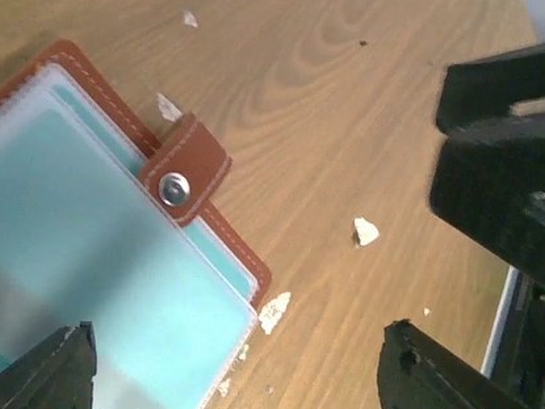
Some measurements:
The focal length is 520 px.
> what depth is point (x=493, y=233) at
9.0 cm
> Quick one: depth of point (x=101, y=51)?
14.9 cm
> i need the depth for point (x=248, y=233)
18.5 cm
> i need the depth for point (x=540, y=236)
8.7 cm
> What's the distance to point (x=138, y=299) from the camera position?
13.7 cm
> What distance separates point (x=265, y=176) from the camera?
19.4 cm
